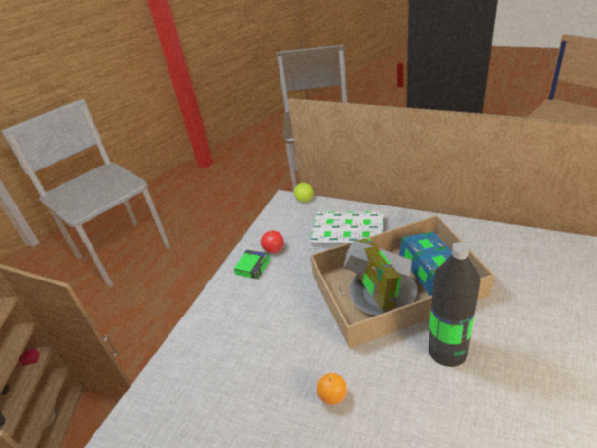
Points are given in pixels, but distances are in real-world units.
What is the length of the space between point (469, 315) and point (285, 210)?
75.6 centimetres

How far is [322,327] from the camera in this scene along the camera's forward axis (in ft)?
3.671

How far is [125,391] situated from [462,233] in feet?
4.938

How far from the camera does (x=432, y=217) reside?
4.165 ft

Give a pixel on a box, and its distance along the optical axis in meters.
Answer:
(380,278), 1.064 meters

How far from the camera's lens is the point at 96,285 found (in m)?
2.669

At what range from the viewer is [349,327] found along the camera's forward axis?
1016mm

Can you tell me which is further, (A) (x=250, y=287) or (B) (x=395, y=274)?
(A) (x=250, y=287)

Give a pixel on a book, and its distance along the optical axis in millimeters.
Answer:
[344,228], 1358 millimeters

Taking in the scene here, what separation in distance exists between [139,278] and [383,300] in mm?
1948

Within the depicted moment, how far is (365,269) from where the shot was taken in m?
1.145

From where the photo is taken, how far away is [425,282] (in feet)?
3.733

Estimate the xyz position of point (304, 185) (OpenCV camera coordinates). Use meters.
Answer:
(0.021, -0.125, 1.502)

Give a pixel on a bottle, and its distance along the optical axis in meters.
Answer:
[453,308], 0.871 meters

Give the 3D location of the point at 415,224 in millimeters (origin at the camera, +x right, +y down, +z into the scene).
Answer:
(325, 1, 1264)

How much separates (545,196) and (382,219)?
0.542m

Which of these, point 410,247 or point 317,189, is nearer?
point 410,247

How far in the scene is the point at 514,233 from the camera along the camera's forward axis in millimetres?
1285

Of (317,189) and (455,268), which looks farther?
(317,189)

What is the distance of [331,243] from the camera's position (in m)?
1.325
